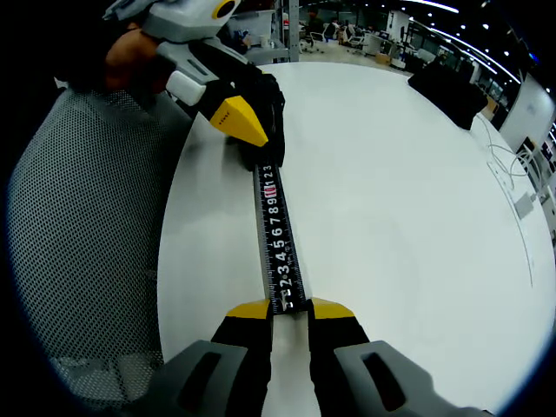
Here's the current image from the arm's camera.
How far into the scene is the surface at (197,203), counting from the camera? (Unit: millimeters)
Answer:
About 171 millimeters from the camera.
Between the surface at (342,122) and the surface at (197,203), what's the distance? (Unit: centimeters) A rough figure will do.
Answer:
Around 21 centimeters.
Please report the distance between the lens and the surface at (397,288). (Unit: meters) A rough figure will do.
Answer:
The camera is 0.12 meters from the surface at (397,288).
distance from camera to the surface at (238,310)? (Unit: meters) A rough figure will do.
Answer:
Estimated at 0.09 meters.
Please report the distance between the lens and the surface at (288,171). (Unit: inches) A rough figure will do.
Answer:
Looks like 7 inches.
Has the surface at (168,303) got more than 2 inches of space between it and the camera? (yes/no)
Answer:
Yes.
